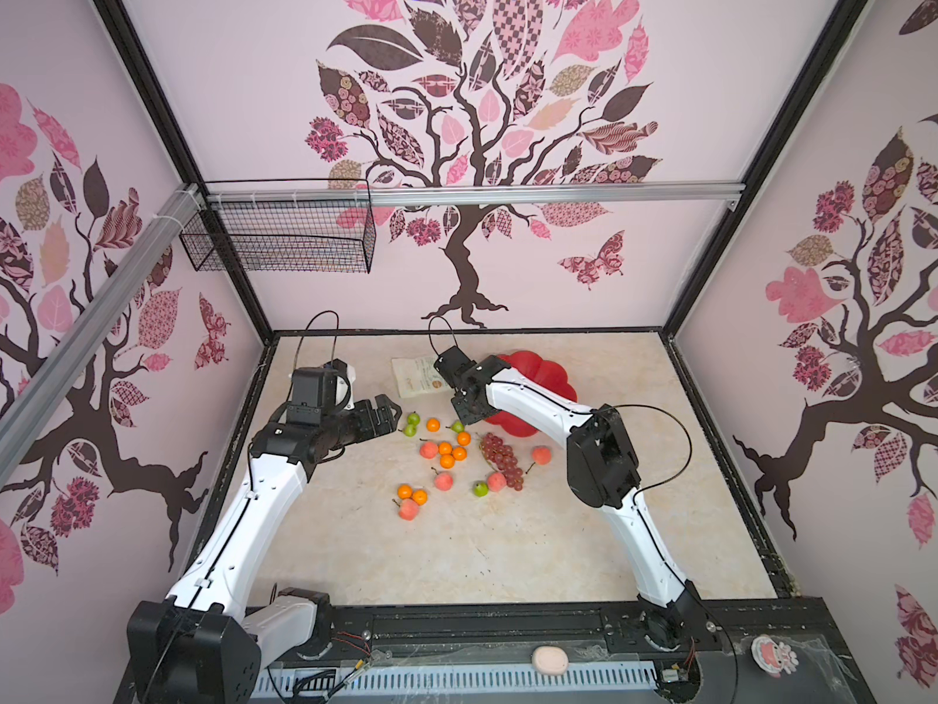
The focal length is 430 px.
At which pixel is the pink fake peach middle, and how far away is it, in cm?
(443, 481), 90.6 cm
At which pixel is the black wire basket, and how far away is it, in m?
(219, 242), 0.975 m
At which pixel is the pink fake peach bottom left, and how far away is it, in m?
(408, 510), 0.867 m
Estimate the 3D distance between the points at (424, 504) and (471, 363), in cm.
33.1
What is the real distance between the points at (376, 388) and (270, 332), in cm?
39.9
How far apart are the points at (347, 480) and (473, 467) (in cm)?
28.3
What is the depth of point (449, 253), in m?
1.09
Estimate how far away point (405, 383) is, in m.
1.09
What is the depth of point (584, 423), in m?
0.60
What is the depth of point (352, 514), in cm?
90.1
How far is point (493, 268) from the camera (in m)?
1.14
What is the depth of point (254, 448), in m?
0.53
